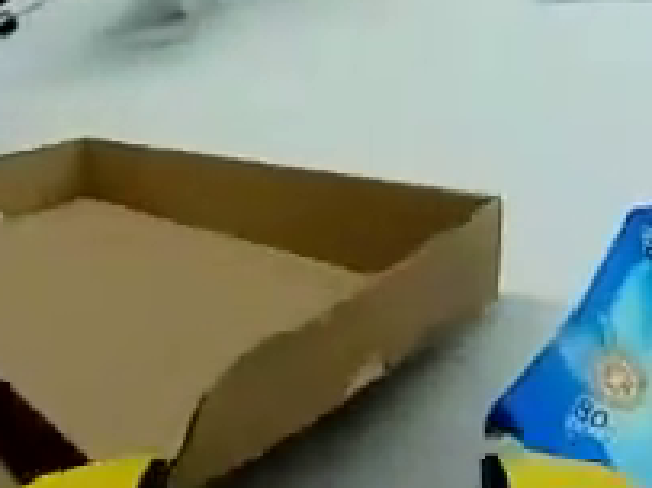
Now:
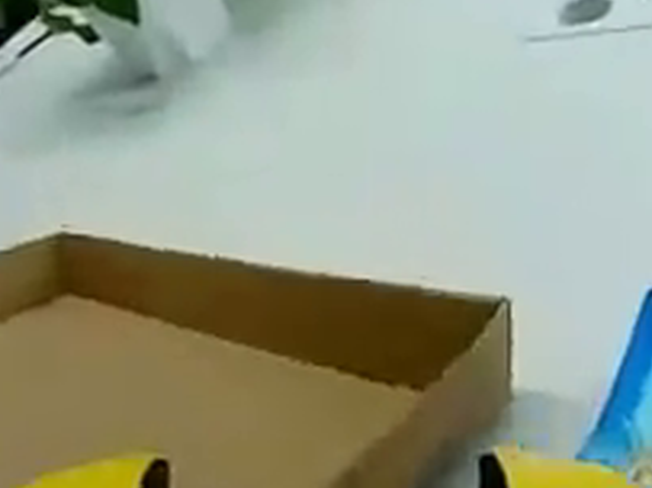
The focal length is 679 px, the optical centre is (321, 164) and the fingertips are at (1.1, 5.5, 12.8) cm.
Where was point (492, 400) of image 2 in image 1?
[478, 291]
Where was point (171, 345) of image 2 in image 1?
[185, 243]
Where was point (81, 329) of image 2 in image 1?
[99, 227]
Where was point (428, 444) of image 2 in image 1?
[416, 317]
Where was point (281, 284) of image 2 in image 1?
[291, 181]
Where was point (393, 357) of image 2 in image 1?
[387, 246]
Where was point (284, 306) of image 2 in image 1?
[292, 203]
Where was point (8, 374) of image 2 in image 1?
[27, 263]
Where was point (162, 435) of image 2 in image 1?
[173, 328]
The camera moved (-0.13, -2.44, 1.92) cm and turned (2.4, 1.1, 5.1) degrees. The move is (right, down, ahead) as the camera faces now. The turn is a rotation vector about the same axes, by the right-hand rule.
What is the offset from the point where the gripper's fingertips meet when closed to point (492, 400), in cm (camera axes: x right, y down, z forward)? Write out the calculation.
Match in image 1: (478, 291)
Lens distortion: too large to triangulate
Depth by eye ≈ 20.6 cm
Right of the camera ≈ 5.5 cm
Down from the camera ≈ 7.7 cm
Offset = (right, down, depth) - fingertips = (5.5, 7.7, 20.6) - (1.1, 5.5, 12.8) = (4.4, 2.2, 7.8) cm
Between the fingers? no
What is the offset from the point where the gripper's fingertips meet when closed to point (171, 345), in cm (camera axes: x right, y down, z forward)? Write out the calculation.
Match in image 1: (185, 243)
Lens distortion: too large to triangulate
Depth by eye ≈ 30.6 cm
Right of the camera ≈ -7.0 cm
Down from the camera ≈ 8.5 cm
Offset = (right, down, depth) - fingertips = (-7.0, 8.5, 30.6) - (1.1, 5.5, 12.8) = (-8.1, 3.0, 17.8) cm
Between the fingers? no
